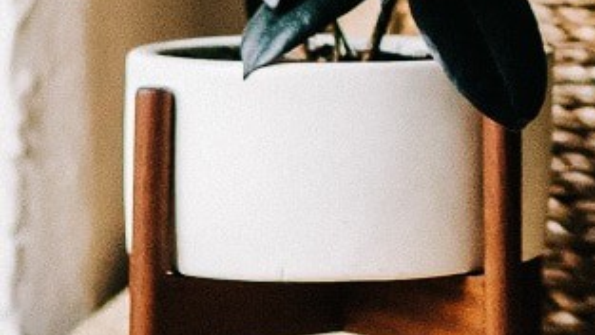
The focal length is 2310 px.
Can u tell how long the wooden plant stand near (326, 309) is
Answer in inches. 6.2 inches
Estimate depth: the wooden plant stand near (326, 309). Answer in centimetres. 95.1 centimetres
